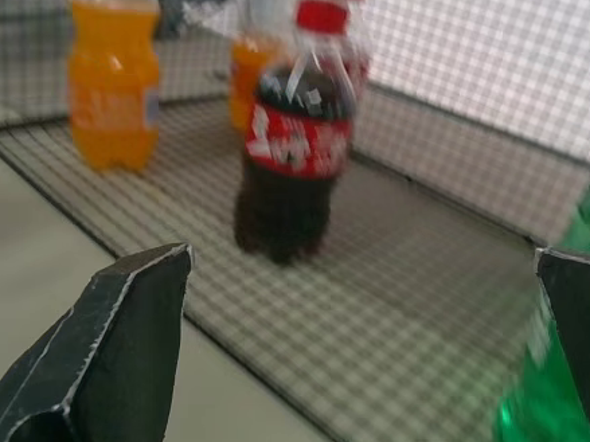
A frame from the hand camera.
- Is it more than 50 cm from the camera to the spot at pixel column 96, row 109?
- no
- Is the spot at pixel column 116, row 281 farther from the camera than the spot at pixel column 348, row 379, or is it the other way around?
- the spot at pixel column 348, row 379
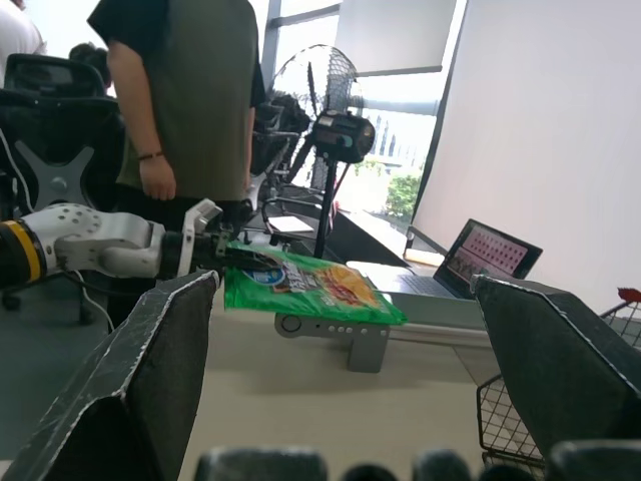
- Is it more than 190 cm from the camera to the spot at pixel column 608, row 110?
- no
- Is the spot at pixel column 585, row 75 farther from the camera than the spot at pixel column 602, row 392, or is it the other way around?
- the spot at pixel column 585, row 75
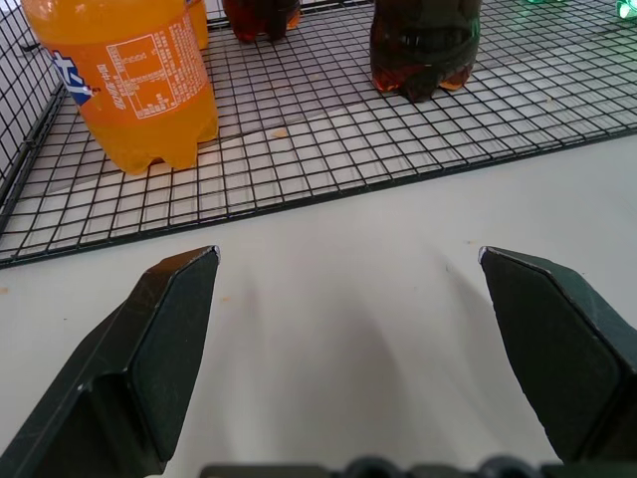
- Is it more than 5 cm from the camera to the spot at pixel column 529, row 261?
- yes
- Is the spot at pixel column 443, row 80 farther from the camera than the spot at pixel column 293, row 457, or is it the other way around?
- the spot at pixel column 443, row 80
